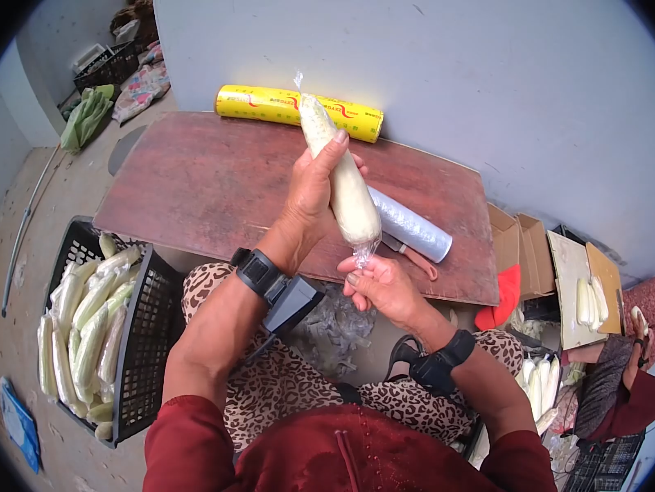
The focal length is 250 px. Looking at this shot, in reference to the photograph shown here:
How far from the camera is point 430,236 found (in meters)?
0.439

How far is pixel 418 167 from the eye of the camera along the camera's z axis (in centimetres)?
58.8

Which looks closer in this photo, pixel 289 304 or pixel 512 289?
pixel 289 304

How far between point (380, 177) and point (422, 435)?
52.0 centimetres

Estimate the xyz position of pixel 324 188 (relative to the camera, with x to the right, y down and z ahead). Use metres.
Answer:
(-0.003, -0.060, 0.260)

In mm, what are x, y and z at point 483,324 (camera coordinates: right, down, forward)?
(431, 214, 575)

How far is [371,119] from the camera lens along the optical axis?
521 millimetres

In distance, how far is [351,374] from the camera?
0.641 meters

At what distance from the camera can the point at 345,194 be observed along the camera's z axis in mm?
279

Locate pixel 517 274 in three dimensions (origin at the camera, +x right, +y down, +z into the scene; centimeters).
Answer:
(53.0, 7.4, 55.3)

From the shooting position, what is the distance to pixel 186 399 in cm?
17.5

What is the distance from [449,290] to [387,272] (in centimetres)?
24.5

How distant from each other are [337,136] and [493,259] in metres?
0.498

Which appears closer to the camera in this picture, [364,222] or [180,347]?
[180,347]

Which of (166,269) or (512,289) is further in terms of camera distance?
(166,269)

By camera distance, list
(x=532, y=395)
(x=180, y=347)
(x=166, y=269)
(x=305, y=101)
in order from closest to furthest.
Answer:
(x=180, y=347) < (x=305, y=101) < (x=532, y=395) < (x=166, y=269)

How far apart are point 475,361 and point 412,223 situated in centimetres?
27.0

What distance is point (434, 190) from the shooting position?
1.838 feet

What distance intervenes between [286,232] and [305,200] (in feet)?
0.127

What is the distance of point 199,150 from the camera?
0.514 m

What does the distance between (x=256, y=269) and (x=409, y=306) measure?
0.180 m

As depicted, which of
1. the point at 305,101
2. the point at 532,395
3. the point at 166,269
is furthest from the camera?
the point at 166,269

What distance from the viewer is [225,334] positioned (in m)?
0.236
